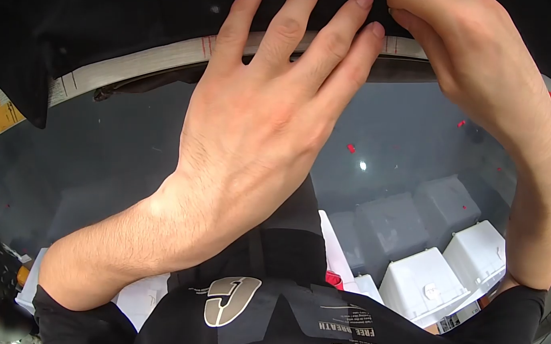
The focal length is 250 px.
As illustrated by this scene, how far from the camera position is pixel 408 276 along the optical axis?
6.125ft

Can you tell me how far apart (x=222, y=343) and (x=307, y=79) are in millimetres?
209

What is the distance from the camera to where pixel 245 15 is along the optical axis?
109mm

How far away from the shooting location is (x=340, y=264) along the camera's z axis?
1112 mm

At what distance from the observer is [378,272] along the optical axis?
216.6cm

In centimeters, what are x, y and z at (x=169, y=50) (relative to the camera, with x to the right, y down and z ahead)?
(-6.6, -7.4, 12.8)

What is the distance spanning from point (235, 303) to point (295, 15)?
0.24 metres

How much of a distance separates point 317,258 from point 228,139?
405mm

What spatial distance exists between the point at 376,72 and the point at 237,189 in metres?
0.21

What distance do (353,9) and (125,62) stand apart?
141mm

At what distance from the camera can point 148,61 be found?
0.13m

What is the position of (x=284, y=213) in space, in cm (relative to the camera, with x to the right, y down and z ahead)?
(1.7, 8.0, 47.7)

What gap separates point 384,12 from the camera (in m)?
0.13

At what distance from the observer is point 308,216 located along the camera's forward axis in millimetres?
498

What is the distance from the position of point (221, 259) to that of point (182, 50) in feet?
1.22

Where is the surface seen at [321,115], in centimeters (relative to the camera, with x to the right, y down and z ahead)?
(2.3, -2.9, 12.2)

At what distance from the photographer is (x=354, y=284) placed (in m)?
1.02

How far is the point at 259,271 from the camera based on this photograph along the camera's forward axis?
0.38m
